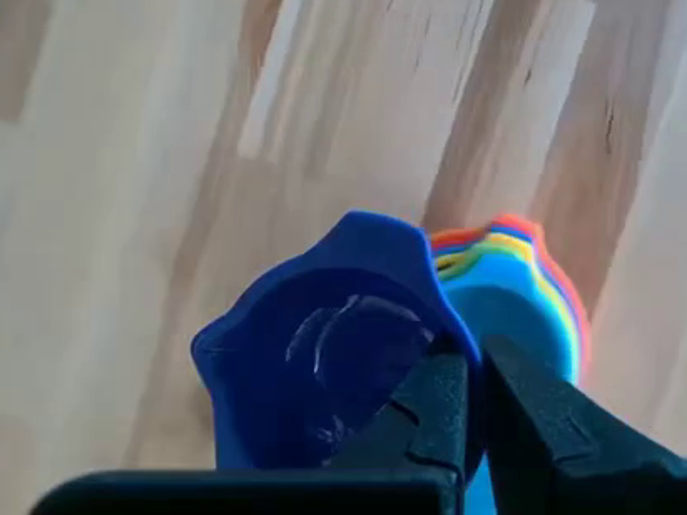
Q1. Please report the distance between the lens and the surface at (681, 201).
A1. approximately 22.6 centimeters

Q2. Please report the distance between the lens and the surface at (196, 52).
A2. approximately 25.0 centimeters

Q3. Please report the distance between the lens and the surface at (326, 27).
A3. approximately 24.2 centimeters

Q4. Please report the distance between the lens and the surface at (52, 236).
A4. approximately 26.2 centimeters

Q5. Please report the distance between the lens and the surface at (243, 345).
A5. approximately 11.4 centimeters

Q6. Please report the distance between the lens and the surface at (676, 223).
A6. approximately 22.6 centimeters

